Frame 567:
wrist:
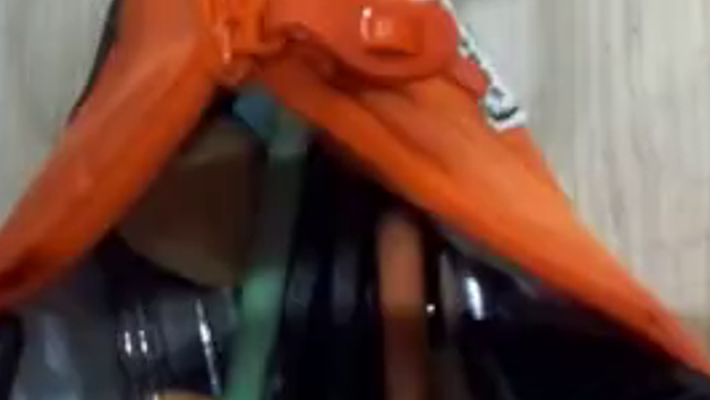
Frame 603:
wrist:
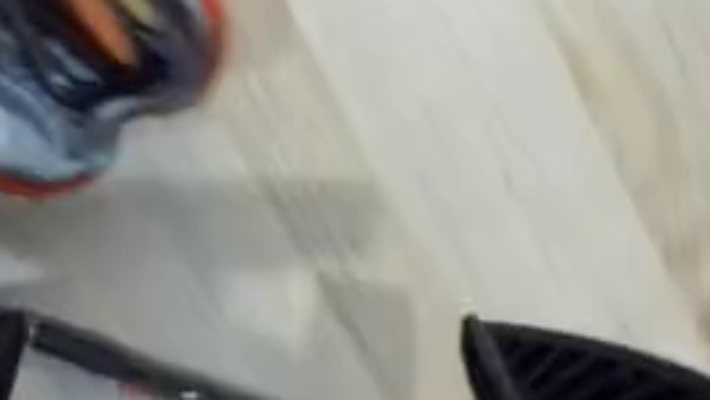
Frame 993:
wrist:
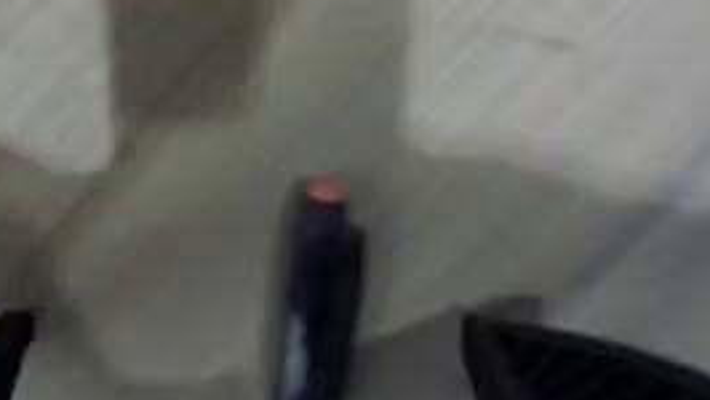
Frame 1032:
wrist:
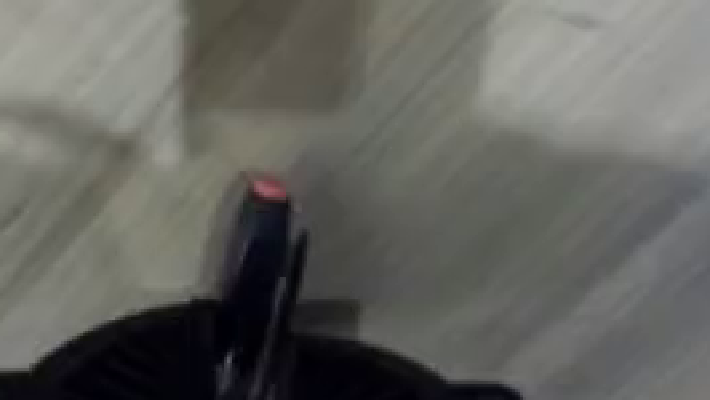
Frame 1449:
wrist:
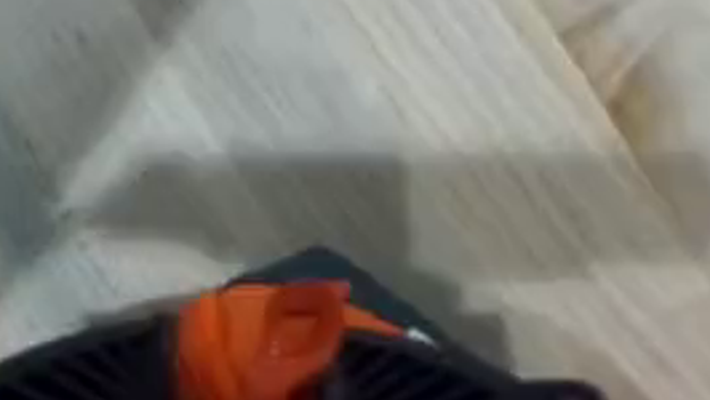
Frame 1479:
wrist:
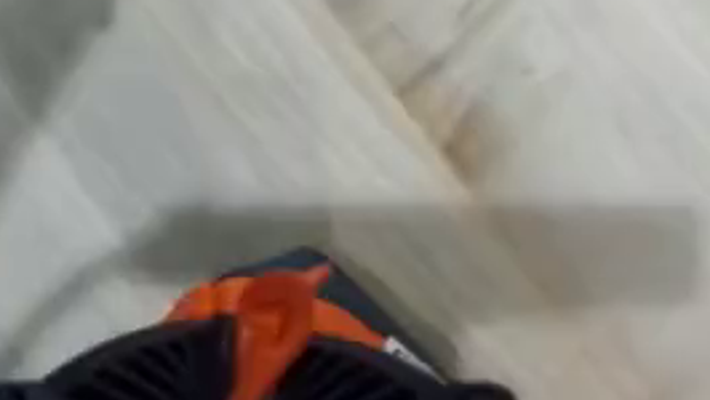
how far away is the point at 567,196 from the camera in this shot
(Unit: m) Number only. 0.300
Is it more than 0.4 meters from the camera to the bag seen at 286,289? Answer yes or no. no
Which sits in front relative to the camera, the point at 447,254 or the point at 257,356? point at 257,356
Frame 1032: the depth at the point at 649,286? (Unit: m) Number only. 0.221
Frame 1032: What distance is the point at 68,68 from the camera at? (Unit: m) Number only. 0.192
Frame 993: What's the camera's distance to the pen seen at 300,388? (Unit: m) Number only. 0.207
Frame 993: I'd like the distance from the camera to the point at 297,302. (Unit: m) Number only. 0.201
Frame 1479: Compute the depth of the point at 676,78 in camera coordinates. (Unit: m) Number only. 0.304
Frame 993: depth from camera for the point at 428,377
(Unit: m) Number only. 0.220
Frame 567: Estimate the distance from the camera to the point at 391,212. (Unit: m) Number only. 0.211
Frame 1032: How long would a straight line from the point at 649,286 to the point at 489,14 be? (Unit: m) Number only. 0.071
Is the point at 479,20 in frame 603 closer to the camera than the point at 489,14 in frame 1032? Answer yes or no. no
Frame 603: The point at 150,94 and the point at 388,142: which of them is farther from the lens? point at 388,142
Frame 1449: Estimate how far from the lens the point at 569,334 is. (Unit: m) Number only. 0.273
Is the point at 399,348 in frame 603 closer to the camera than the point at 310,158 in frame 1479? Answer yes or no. no
